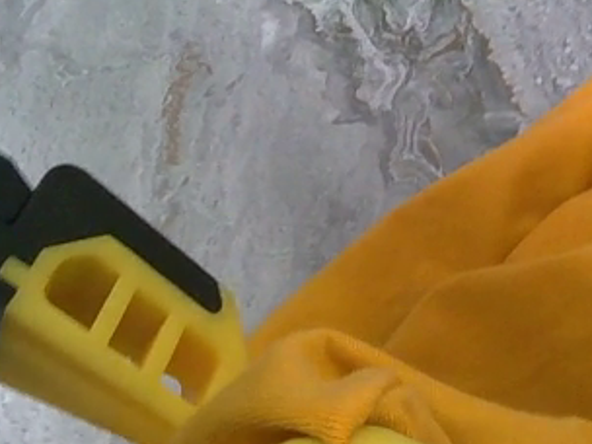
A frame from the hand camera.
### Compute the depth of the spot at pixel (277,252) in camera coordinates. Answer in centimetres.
26.8 cm.

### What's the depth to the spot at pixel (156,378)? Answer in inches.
5.2 in.

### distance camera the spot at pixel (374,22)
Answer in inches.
12.4 in.

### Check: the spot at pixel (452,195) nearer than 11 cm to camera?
No.

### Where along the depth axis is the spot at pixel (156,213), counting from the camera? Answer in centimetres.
29.6 cm.

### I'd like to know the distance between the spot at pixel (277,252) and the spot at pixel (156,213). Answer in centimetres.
5.7 cm.

